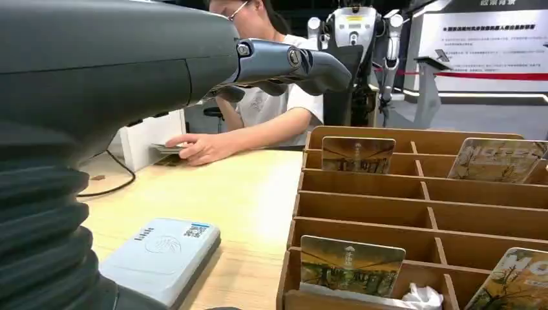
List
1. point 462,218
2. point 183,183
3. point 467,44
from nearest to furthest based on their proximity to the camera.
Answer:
point 462,218
point 183,183
point 467,44

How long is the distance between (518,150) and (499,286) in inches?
3.79

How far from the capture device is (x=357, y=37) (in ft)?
4.915

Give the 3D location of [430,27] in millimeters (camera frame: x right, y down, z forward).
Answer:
(1739, -1443, 3096)

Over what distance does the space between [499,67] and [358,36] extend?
99.90 inches

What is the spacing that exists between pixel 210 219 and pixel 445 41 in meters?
3.653

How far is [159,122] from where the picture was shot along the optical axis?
1.835 ft

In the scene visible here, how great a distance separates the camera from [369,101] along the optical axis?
1699 mm

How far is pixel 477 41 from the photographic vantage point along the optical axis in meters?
3.022

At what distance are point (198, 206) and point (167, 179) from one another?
117 millimetres

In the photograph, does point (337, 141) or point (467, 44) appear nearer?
point (337, 141)

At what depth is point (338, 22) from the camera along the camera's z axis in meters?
1.496

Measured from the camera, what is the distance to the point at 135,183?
454 millimetres

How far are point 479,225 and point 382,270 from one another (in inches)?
3.70

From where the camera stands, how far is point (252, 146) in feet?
1.960

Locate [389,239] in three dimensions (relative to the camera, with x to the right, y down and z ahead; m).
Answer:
(0.076, 0.054, 0.183)

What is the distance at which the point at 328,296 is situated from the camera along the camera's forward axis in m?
0.156

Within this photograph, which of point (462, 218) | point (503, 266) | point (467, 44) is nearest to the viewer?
point (503, 266)

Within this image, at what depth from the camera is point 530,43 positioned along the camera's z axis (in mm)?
2920

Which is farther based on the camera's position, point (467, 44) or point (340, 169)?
point (467, 44)

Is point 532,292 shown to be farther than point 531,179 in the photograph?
No

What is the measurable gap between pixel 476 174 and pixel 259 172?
0.335m

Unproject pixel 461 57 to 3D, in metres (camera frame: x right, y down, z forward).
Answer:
(2.082, -1.103, 3.092)
